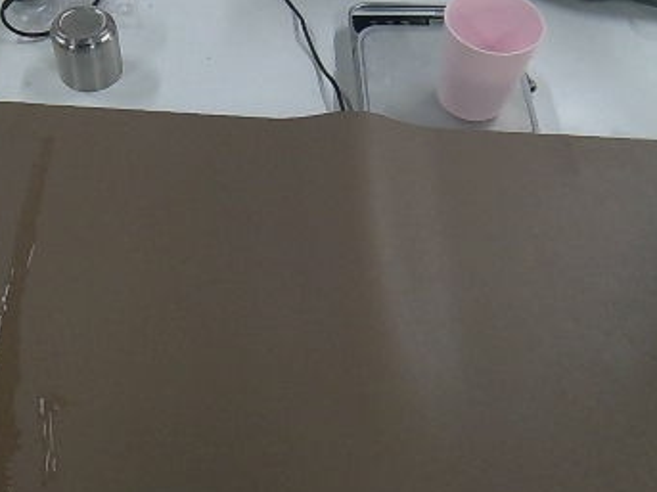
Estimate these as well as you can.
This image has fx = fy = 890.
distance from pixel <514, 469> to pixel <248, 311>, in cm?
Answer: 17.8 cm
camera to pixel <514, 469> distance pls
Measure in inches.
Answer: 19.3 in
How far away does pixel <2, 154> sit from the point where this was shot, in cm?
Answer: 59.5 cm
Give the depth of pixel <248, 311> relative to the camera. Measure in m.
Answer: 0.537 m
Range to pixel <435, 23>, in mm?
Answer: 819 mm
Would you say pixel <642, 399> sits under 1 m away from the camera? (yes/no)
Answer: yes
